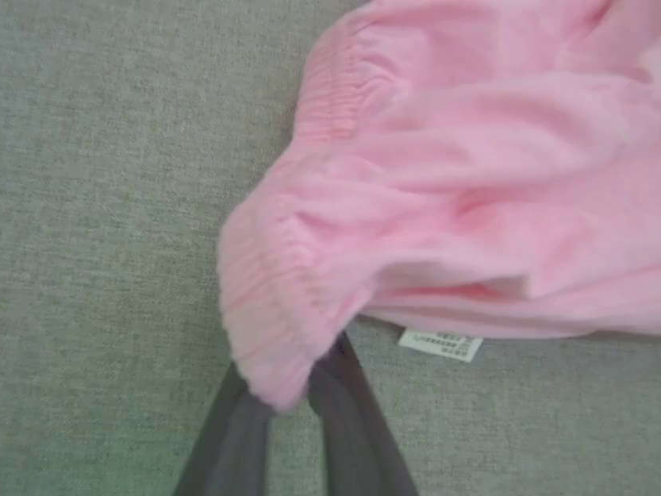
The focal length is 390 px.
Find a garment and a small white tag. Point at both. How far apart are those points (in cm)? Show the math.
Garment: at (527, 198), depth ≈ 13.0 cm
Small white tag: at (440, 346), depth ≈ 12.6 cm
Difference across the image ≈ 5.8 cm
Depth difference = 13.0 - 12.6 = 0.4 cm
Total distance = sqrt(difference across the image^2 + depth difference^2) = sqrt(5.8^2 + 0.4^2) = 5.8 cm
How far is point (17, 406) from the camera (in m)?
0.10
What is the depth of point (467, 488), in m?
0.12
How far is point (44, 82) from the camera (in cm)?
12.9
